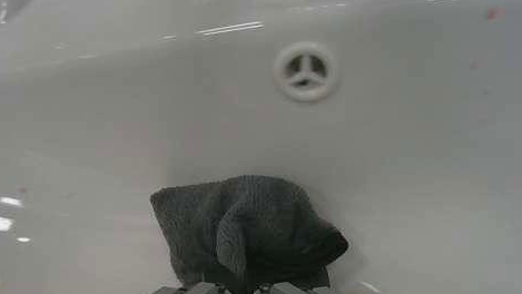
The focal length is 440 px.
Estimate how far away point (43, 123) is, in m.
0.243
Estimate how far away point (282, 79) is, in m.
0.194
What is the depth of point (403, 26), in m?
0.171
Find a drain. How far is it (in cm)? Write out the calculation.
Location: (305, 68)
Opposite edges: (274, 72), (337, 72)
Span in the image = 337 - 274 = 63 px
Real span ~ 2.7 cm
Distance = focal length * real span / span in the image = 440 * 2.7 / 63 = 18.9 cm
